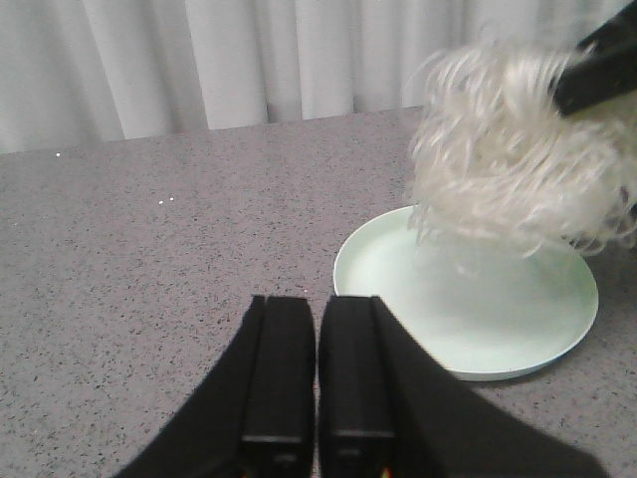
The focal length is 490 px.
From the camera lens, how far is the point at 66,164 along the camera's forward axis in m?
0.624

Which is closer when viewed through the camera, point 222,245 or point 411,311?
point 411,311

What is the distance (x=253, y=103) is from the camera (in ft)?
2.234

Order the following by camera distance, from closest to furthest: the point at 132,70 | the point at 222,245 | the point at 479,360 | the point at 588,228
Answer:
1. the point at 588,228
2. the point at 479,360
3. the point at 222,245
4. the point at 132,70

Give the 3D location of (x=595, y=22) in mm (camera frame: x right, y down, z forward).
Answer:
(372, -262, 663)

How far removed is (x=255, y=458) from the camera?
72mm

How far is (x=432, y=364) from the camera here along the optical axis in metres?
0.083

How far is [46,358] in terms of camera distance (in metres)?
0.356

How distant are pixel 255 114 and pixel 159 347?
41.1cm

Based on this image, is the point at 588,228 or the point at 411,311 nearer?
the point at 588,228

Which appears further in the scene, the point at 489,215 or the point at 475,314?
the point at 475,314

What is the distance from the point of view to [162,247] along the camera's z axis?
0.458 m

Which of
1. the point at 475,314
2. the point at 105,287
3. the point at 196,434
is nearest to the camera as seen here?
the point at 196,434

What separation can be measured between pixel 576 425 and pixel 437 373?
0.253m

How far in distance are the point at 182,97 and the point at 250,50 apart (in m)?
0.124

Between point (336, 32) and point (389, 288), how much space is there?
15.47 inches

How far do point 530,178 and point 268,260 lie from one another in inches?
9.32

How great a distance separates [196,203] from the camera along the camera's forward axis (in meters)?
0.518

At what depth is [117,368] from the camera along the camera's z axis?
0.341 meters

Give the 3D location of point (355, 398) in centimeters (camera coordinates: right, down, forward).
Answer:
(0.6, 3.0, 8.2)

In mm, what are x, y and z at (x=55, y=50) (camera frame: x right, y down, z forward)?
(-342, -215, 637)

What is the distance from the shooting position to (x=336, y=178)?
21.15 inches

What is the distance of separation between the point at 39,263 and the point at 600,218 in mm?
452
